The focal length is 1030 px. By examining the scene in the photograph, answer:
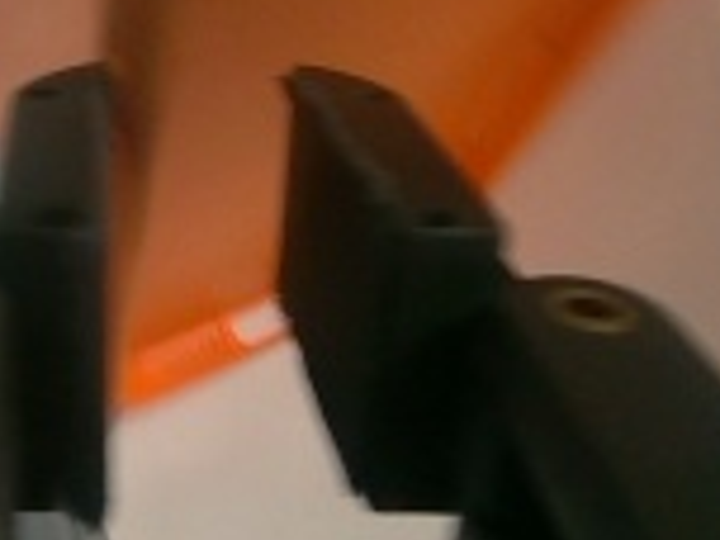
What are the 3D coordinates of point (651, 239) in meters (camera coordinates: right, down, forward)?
(0.040, -0.005, 0.159)

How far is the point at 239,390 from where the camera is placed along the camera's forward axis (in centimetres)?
19.8

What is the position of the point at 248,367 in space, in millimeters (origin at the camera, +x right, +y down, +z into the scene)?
(-22, 19, 199)

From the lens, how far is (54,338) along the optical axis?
7.9cm

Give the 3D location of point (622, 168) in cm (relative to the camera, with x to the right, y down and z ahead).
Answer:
(3.7, -1.5, 16.0)

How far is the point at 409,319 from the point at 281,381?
11.8 centimetres

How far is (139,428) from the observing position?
0.624 ft

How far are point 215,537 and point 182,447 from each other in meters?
0.018

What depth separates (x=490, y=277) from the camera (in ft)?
0.281

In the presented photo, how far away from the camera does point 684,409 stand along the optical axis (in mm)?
74

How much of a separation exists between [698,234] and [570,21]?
3.4 cm

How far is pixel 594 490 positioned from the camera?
0.068 m

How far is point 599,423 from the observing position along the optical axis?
0.071 m

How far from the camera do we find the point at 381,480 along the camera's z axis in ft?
0.299

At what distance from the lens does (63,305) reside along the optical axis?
7.8cm
